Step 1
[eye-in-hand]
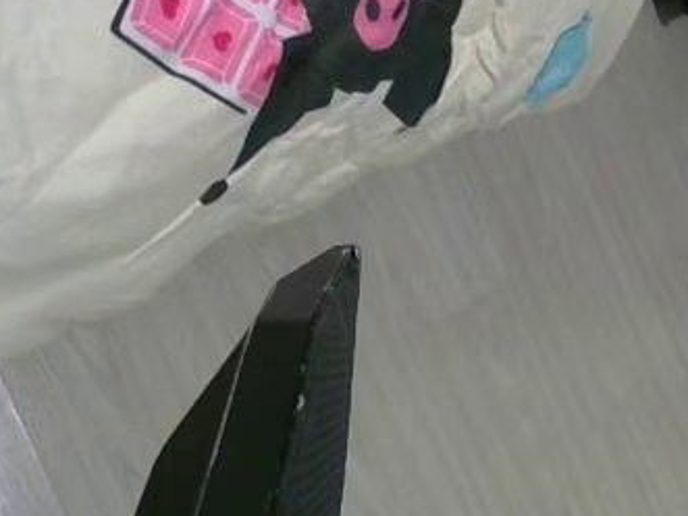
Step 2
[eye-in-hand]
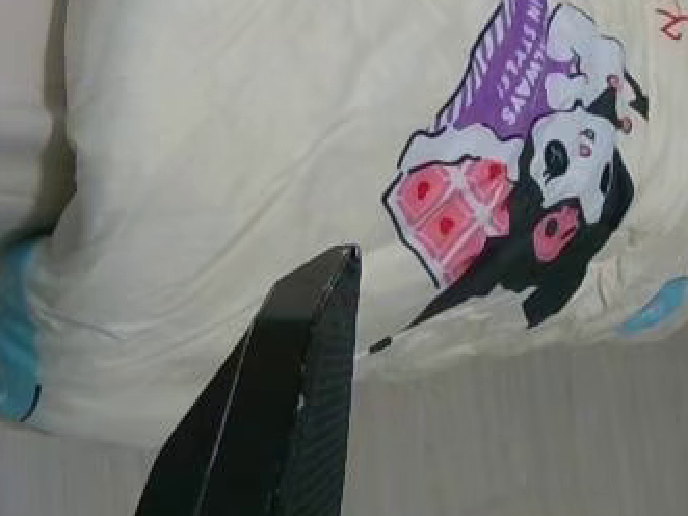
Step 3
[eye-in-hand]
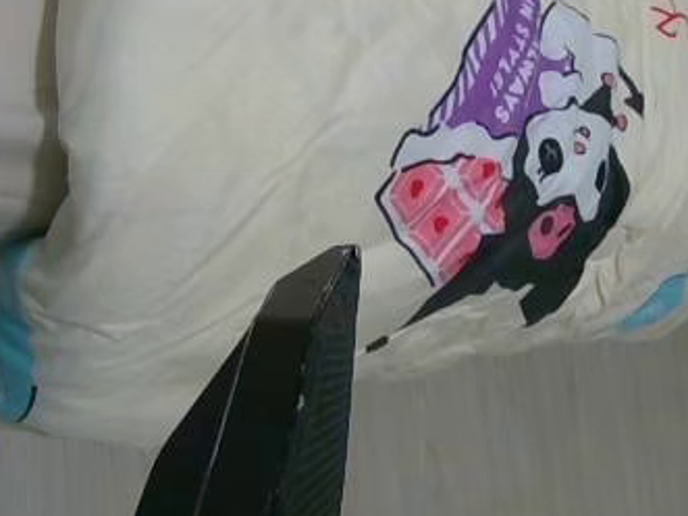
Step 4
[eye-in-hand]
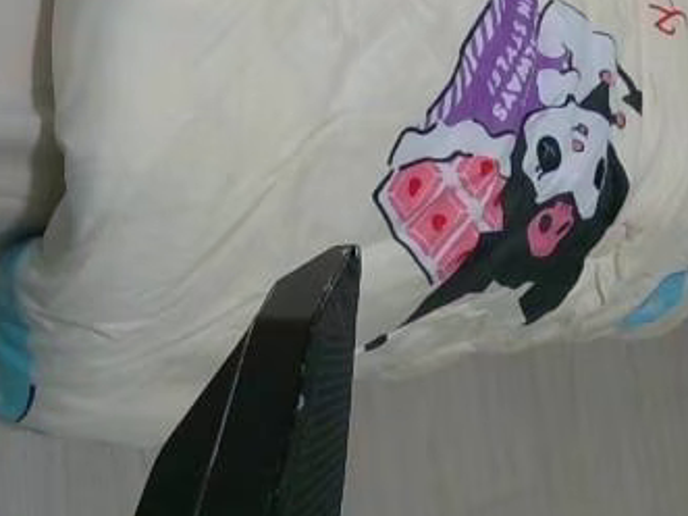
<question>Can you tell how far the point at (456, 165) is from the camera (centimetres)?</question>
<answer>Around 40 cm.</answer>
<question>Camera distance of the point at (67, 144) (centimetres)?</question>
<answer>Its depth is about 29 cm.</answer>
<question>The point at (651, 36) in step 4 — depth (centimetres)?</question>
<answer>Around 54 cm.</answer>
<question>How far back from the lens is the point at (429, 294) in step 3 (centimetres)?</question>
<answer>Somewhere near 41 cm.</answer>
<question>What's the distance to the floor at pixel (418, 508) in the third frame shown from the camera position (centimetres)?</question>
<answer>Approximately 101 cm.</answer>
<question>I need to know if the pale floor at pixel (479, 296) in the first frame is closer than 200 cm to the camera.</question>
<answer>yes</answer>
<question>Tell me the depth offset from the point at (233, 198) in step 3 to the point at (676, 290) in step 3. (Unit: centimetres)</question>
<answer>by 30 cm</answer>
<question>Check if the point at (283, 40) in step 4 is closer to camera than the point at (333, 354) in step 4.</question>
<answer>no</answer>
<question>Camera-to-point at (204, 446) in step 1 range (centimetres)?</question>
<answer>Its depth is about 8 cm.</answer>
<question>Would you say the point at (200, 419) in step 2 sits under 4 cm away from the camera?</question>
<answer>no</answer>
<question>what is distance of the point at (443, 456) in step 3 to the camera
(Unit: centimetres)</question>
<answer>Roughly 105 cm from the viewpoint.</answer>
